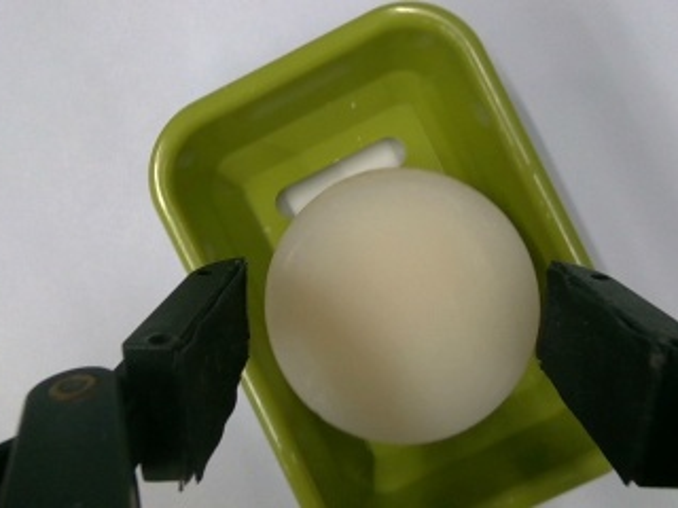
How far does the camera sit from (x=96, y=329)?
0.511ft

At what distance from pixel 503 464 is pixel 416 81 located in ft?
0.359

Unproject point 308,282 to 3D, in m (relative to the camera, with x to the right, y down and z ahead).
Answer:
(-0.007, 0.007, 0.109)

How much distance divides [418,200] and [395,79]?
0.154 feet

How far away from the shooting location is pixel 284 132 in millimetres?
137

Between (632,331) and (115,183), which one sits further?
(115,183)

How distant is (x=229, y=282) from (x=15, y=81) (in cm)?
13.1

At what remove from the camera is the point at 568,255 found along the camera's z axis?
0.114 m

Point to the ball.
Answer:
[403,305]

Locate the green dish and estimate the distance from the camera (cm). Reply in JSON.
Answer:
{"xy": [219, 168], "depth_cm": 13.6}

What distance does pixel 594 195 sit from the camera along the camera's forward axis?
0.465 feet

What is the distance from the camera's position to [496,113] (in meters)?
0.115

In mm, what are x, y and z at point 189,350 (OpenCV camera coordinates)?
(-22, 14, 67)

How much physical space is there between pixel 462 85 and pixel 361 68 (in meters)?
0.028

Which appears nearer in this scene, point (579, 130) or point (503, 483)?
point (503, 483)

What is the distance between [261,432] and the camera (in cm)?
15.1

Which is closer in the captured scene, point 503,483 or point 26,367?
point 503,483

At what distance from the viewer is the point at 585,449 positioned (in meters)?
0.114

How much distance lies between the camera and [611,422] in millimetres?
73
